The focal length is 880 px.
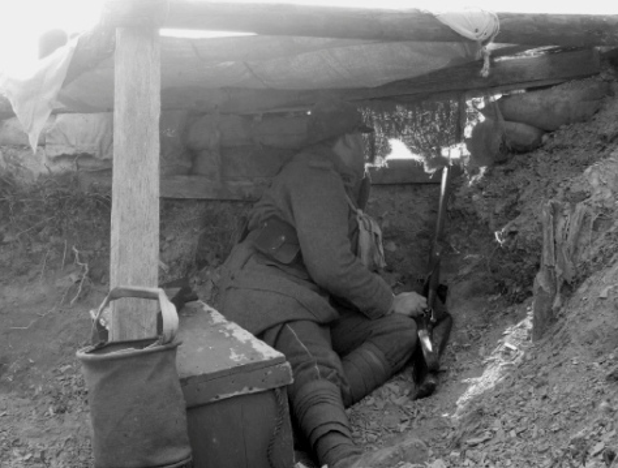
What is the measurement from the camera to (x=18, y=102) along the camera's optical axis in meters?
4.58

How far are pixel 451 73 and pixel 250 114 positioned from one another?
1.38 meters

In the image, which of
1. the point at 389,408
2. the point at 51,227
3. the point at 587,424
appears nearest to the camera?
the point at 587,424

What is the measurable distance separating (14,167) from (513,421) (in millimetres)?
4187

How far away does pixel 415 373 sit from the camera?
213 inches

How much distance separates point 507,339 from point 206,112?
260cm

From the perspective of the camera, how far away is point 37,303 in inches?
236

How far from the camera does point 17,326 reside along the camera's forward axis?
5.87 m

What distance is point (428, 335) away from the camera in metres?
5.39

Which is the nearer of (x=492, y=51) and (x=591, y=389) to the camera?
(x=591, y=389)

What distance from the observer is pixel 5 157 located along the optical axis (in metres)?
6.35

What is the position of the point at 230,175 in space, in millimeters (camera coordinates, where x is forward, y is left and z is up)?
(6330, 566, 421)

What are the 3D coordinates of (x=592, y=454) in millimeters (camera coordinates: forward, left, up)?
(3003, -966, -751)

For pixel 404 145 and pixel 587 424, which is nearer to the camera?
pixel 587 424

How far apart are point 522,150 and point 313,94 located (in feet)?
4.84

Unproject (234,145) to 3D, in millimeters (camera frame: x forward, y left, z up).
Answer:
(6221, 529, 625)

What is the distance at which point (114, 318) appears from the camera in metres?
3.79

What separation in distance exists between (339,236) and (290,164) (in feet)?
1.97

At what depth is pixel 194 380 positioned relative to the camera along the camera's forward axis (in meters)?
3.91

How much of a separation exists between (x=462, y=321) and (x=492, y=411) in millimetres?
1730

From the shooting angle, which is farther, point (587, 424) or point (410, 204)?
point (410, 204)

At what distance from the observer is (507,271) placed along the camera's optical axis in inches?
218

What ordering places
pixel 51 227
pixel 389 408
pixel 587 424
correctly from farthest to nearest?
pixel 51 227, pixel 389 408, pixel 587 424
